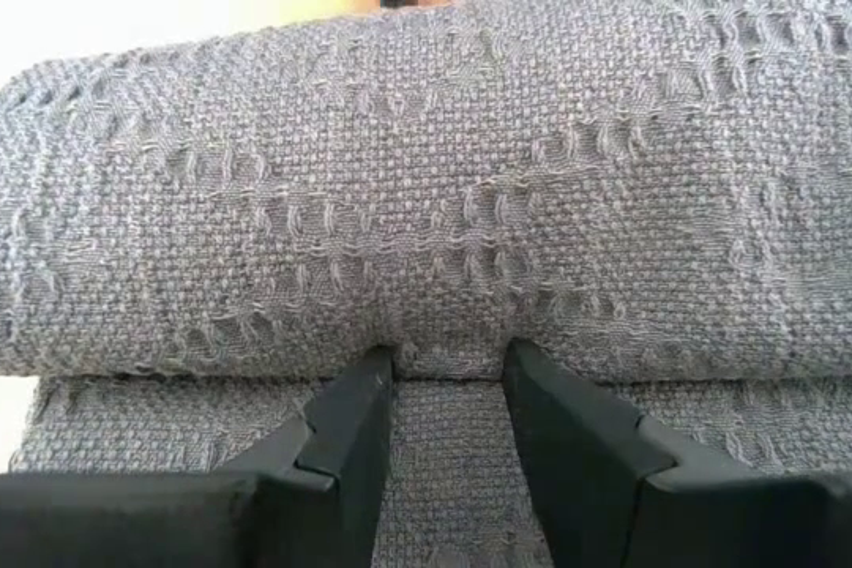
Q: How far is it from the fingertips to the textured weave at (589, 175)? No need to be exact.
A: Around 5cm, I'd say.
